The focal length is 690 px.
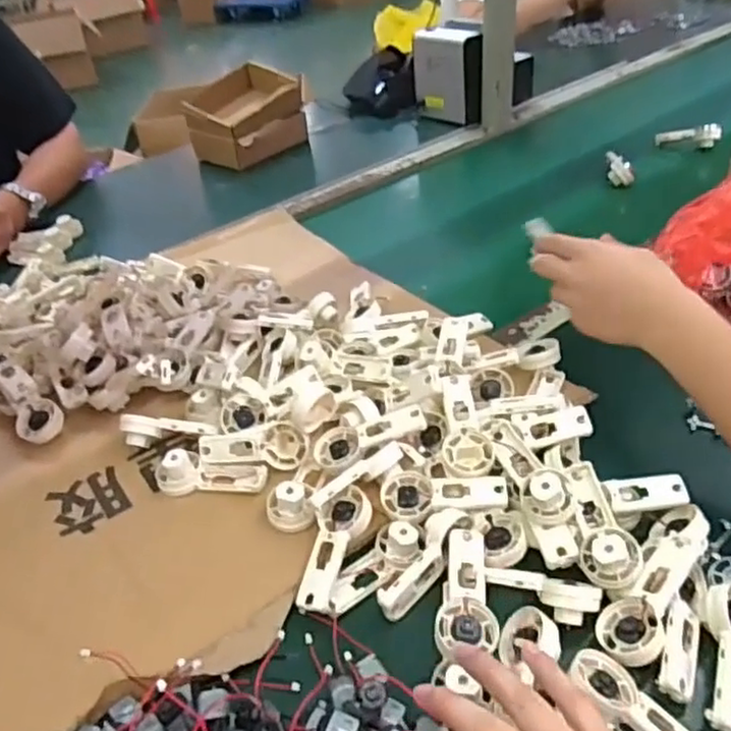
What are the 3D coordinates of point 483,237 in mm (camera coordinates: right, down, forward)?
(170, -184, 1002)

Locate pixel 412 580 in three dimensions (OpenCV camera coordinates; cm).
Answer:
(3.3, 15.1, 48.5)

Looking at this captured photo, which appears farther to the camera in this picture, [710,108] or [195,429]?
[710,108]

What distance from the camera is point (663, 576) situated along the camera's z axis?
17.93 inches

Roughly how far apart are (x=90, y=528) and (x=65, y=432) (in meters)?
0.137

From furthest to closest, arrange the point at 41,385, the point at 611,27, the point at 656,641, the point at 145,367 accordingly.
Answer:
1. the point at 611,27
2. the point at 41,385
3. the point at 145,367
4. the point at 656,641

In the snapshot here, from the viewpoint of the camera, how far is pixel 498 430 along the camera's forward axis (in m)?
0.555

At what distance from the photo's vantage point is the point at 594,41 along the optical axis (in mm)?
1613

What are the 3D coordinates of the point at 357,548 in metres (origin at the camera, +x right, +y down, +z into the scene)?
(-0.006, 0.137, 0.520)

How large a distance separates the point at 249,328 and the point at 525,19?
1256 millimetres

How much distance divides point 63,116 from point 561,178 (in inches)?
34.54

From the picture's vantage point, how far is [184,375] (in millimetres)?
668

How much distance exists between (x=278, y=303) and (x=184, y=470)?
0.248m

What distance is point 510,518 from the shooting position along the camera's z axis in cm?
51.4

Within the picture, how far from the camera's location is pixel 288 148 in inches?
48.25

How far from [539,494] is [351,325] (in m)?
0.289

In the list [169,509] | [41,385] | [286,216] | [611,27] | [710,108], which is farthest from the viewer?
[611,27]

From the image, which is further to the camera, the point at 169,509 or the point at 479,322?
the point at 479,322

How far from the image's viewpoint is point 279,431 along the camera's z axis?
587 mm

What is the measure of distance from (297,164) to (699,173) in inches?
26.30

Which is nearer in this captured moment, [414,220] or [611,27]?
[414,220]

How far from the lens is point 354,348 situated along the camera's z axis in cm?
68.0

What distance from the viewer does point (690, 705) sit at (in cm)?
42.4
